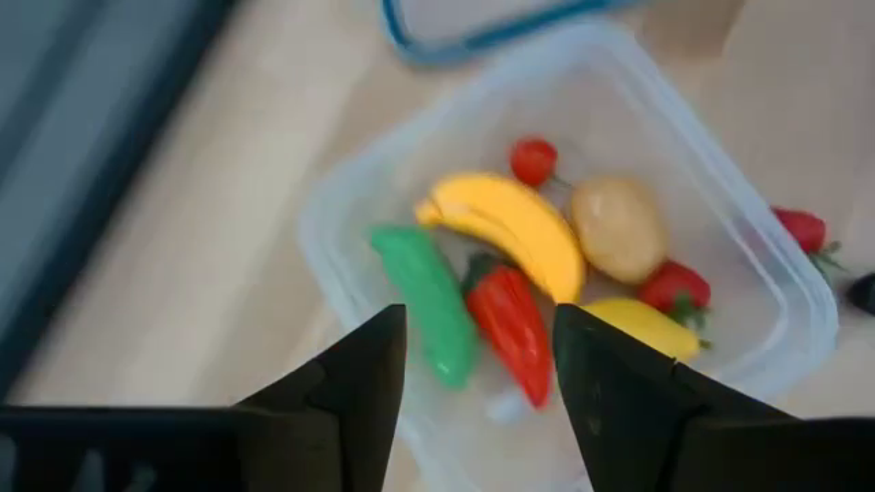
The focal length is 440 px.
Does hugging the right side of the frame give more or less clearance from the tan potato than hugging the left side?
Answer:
less
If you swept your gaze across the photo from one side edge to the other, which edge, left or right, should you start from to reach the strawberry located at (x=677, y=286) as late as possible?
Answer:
left
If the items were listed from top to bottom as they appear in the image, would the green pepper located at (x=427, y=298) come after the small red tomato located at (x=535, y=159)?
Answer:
yes
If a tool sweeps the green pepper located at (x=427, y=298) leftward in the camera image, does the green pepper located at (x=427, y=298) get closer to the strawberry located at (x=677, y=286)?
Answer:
no
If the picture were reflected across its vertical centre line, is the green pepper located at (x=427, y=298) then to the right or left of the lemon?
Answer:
right
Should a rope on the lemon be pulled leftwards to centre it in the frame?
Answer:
yes
